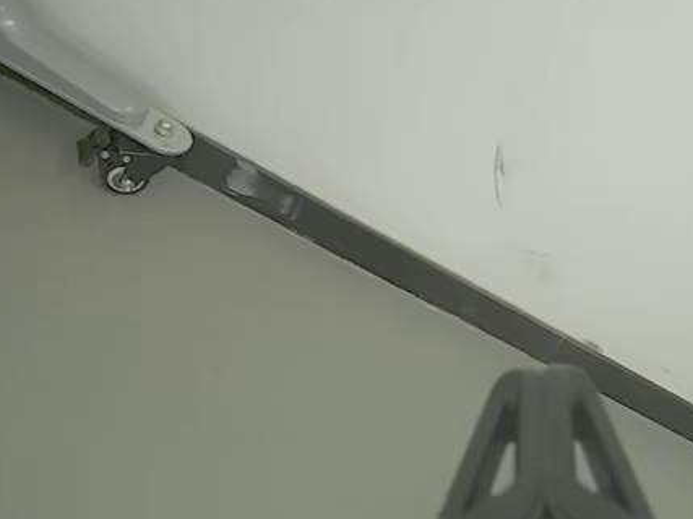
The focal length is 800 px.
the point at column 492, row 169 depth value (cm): 70.9
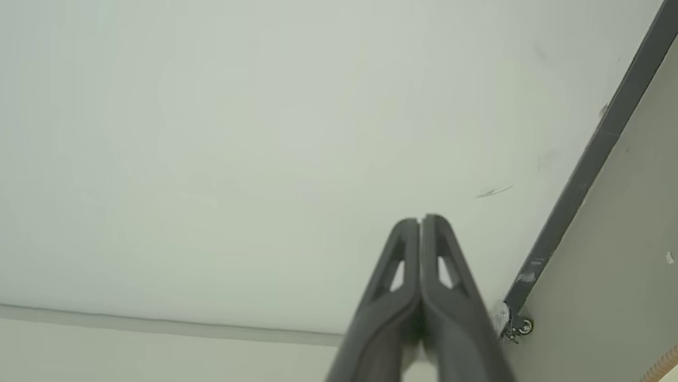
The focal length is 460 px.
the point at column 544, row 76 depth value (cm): 65.0
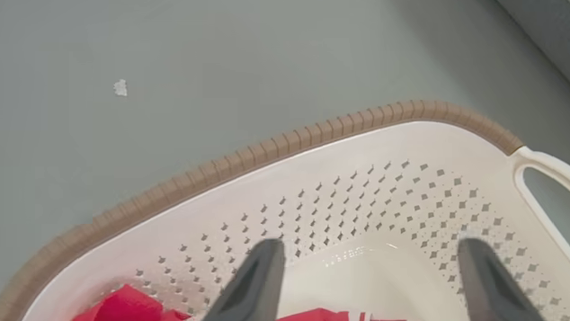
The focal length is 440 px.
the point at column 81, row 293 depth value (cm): 21.3
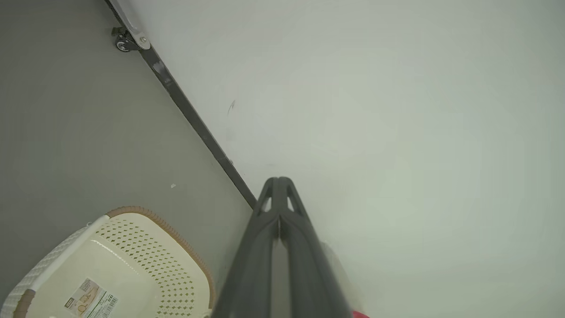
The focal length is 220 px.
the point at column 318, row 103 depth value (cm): 64.4
